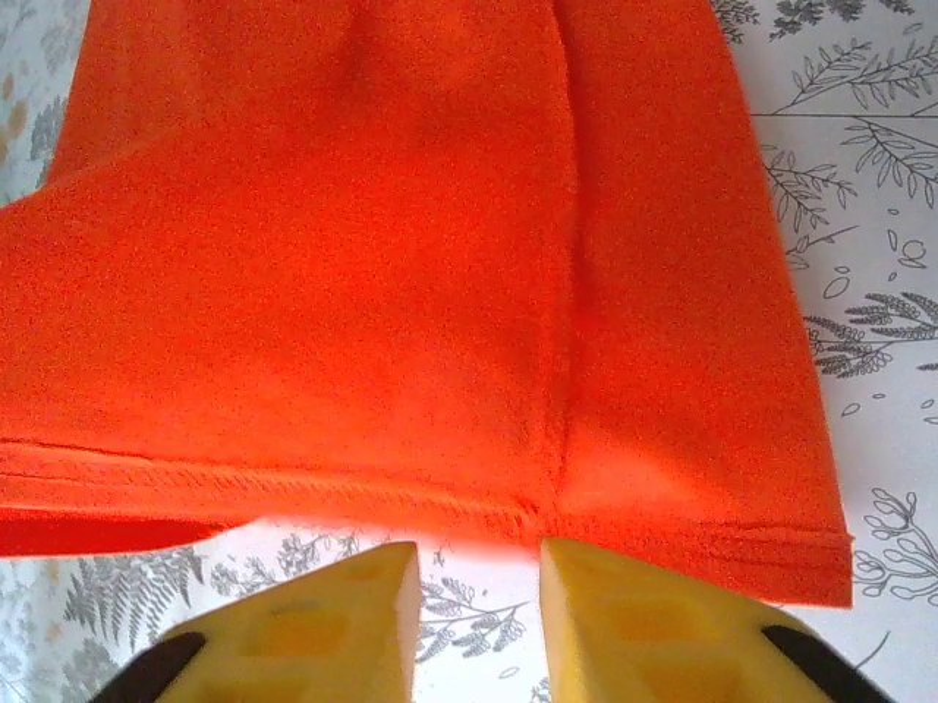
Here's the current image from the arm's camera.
With respect to the gripper, is the orange cloth @ (415,264) located on the left or on the right?
a: left
b: right
a: left

how far ahead along the gripper direction is the orange cloth @ (415,264)
a: 7.1 in
b: 3.1 in
c: 4.7 in
d: 2.1 in
c: 4.7 in

Teleop check: in the wrist view, should I jog up or down to line up with the orange cloth @ (415,264), and how far in inches?
up: 0.6 in

